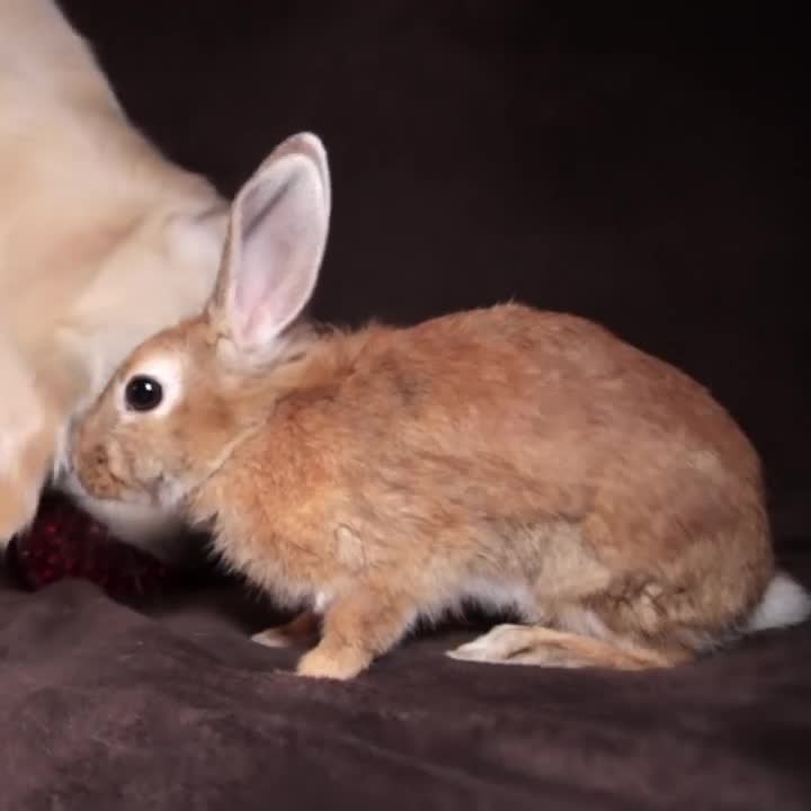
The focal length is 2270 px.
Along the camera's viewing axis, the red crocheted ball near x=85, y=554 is 41.4 inches out.
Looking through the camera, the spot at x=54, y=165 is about 41.8 inches away.
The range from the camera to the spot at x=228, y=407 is 35.9 inches.
